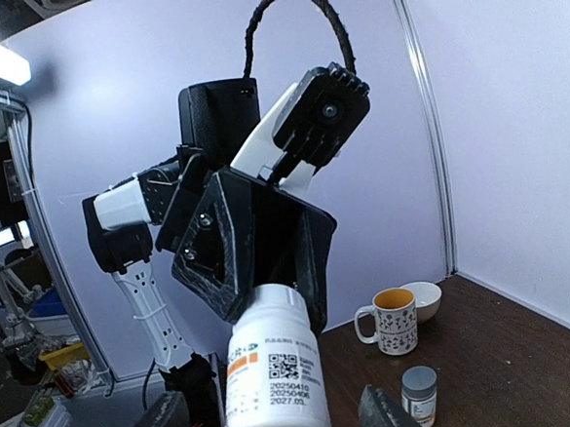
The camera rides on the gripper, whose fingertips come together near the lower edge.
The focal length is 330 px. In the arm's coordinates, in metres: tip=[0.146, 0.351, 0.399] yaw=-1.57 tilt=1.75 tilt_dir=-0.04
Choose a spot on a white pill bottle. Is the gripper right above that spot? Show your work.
White pill bottle: at (277, 407)
Going straight down, the gripper lands at: (273, 408)
Gap right in the image ~ 0.003 m
Gap up in the image ~ -0.007 m
Image right, in the arm's axes = (cos(yaw), sin(yaw)) = (cos(-1.57), sin(-1.57)) = (0.001, -1.000)
Image up, in the arm's axes = (-sin(yaw), cos(yaw)) = (1.000, 0.001)
Move = gap right * image right + gap up * image up = 0.003 * (0.001, -1.000) + (-0.007) * (1.000, 0.001) = (-0.007, -0.003) m
New position = tip + move = (0.146, 0.351) + (-0.007, -0.003) = (0.139, 0.348) m
Distance to move = sqrt((-0.007)**2 + (-0.003)**2) = 0.008 m
Lined up (within 0.02 m)? 0.008 < 0.02, so yes
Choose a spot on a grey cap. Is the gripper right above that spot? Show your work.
Grey cap: at (417, 379)
Going straight down, the gripper lands at: (273, 408)
Gap right in the image ~ 0.148 m
Gap up in the image ~ 0.275 m
Image right, in the arm's axes = (cos(yaw), sin(yaw)) = (cos(-1.57), sin(-1.57)) = (0.001, -1.000)
Image up, in the arm's axes = (-sin(yaw), cos(yaw)) = (1.000, 0.001)
Move = gap right * image right + gap up * image up = 0.148 * (0.001, -1.000) + 0.275 * (1.000, 0.001) = (0.275, -0.148) m
New position = tip + move = (0.146, 0.351) + (0.275, -0.148) = (0.421, 0.203) m
Distance to move = sqrt(0.275**2 + (-0.148)**2) = 0.312 m
Lined up (within 0.02 m)? 0.312 >= 0.02, so no
